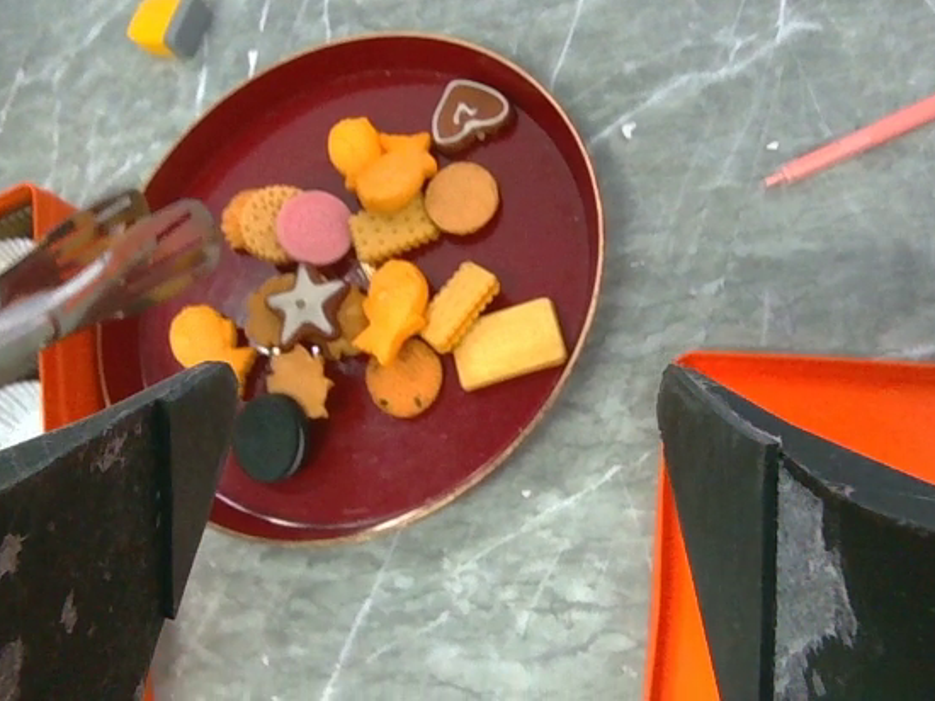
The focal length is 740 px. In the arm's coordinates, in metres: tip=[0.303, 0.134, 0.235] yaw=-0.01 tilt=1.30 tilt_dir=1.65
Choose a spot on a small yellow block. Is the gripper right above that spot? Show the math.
Small yellow block: at (512, 344)
Going straight down, the gripper lands at: (611, 513)
Offset right in the picture ≈ -0.042 m
Offset up in the picture ≈ 0.081 m
Picture right, in the arm's axes = (cos(yaw), sin(yaw)) = (cos(-0.01), sin(-0.01)) = (1.000, -0.010)
Picture up, in the arm's axes = (-sin(yaw), cos(yaw)) = (0.010, 1.000)
Move = offset right × picture right + offset up × picture up = -0.042 × (1.000, -0.010) + 0.081 × (0.010, 1.000) = (-0.041, 0.081) m
Goal = tip + move = (0.303, 0.134) + (-0.041, 0.081) = (0.262, 0.215) m
Length of the move = √((-0.041)² + 0.081²) = 0.091 m
Lined up (within 0.02 m)? 0.091 ≥ 0.02, so no
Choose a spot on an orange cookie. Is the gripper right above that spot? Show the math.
Orange cookie: at (403, 385)
Going straight down, the gripper lands at: (611, 513)
Offset right in the picture ≈ -0.100 m
Offset up in the picture ≈ 0.065 m
Picture right, in the arm's axes = (cos(yaw), sin(yaw)) = (cos(-0.01), sin(-0.01)) = (1.000, -0.010)
Picture up, in the arm's axes = (-sin(yaw), cos(yaw)) = (0.010, 1.000)
Move = offset right × picture right + offset up × picture up = -0.100 × (1.000, -0.010) + 0.065 × (0.010, 1.000) = (-0.099, 0.066) m
Goal = tip + move = (0.303, 0.134) + (-0.099, 0.066) = (0.204, 0.200) m
Length of the move = √((-0.099)² + 0.066²) = 0.119 m
Lined up (within 0.02 m)? 0.119 ≥ 0.02, so no
